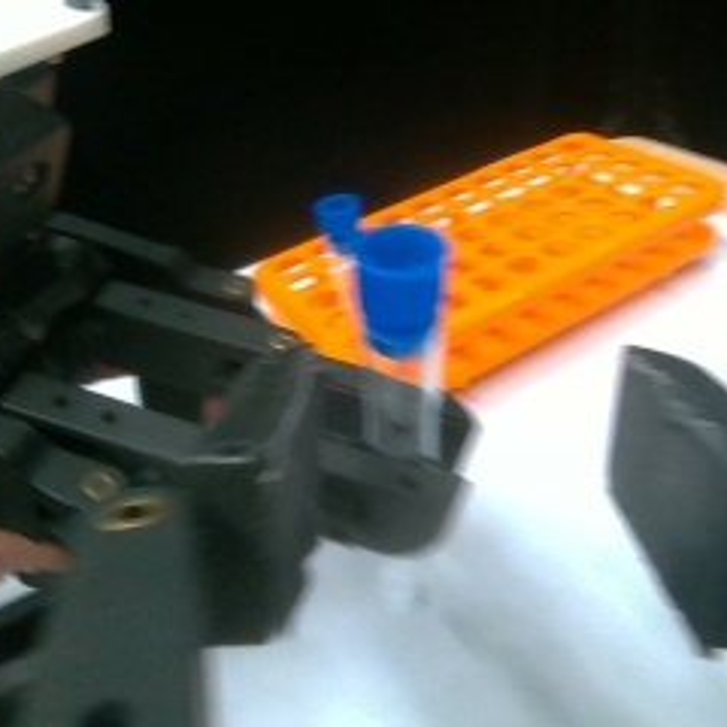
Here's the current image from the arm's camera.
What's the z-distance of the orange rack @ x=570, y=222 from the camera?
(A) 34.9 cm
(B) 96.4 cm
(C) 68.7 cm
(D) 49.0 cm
A
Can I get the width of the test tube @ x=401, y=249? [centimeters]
1.3 cm
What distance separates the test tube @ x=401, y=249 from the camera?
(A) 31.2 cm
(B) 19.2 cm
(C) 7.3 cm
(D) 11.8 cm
D
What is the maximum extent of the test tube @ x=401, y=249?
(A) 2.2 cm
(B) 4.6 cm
B
